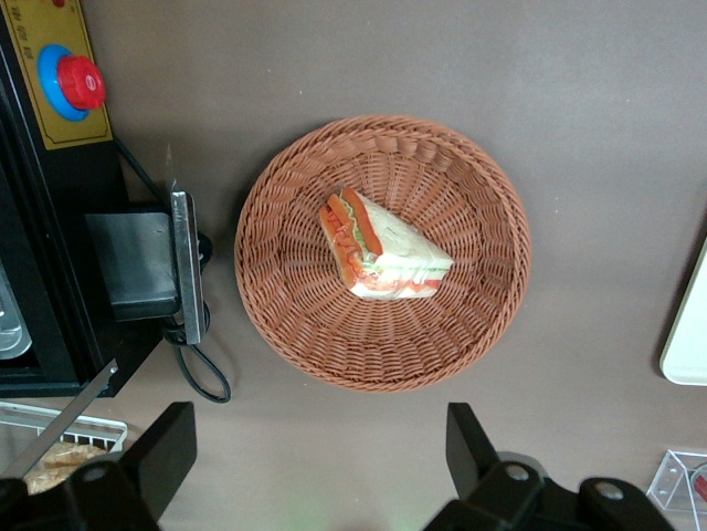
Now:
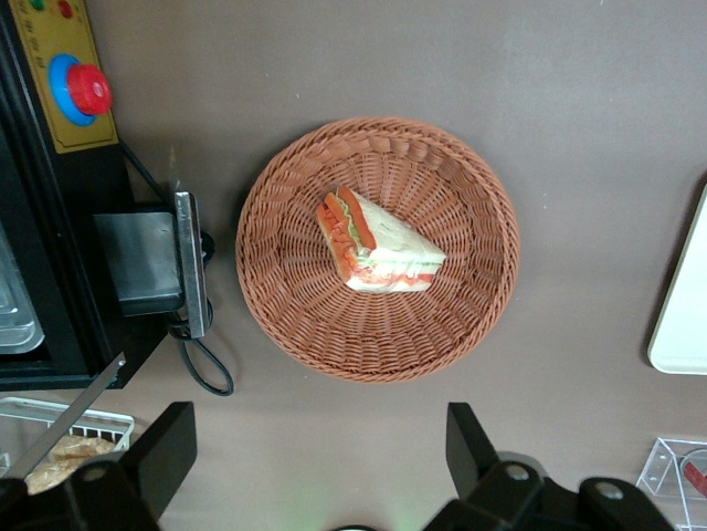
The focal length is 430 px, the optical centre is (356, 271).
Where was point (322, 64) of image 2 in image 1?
[326, 60]
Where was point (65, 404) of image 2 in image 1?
[57, 410]
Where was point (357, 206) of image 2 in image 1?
[362, 208]
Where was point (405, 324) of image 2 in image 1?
[410, 331]
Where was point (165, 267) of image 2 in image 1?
[160, 269]
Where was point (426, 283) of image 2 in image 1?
[433, 289]
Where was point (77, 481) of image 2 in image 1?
on the gripper
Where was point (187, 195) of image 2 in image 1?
[183, 195]
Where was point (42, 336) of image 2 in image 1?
[29, 342]
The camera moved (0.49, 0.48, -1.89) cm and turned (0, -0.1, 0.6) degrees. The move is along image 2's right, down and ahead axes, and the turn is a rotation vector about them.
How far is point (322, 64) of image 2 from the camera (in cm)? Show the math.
Match in image 1: (326, 60)
Lens distortion: small
Corrected for the turn = (326, 60) rotated by (0, 0.1, -0.6) degrees = (325, 60)
Parallax in y = 60 - 64 = -4 px, too small to triangulate
Depth by eye ≈ 42.6 cm
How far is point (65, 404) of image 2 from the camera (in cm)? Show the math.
Match in image 1: (57, 410)
Lens distortion: small
Corrected for the turn = (57, 410) rotated by (0, 0.1, -0.6) degrees = (60, 413)
Parallax in y = 413 - 404 = 9 px, too small to triangulate
Depth by eye ≈ 59.0 cm
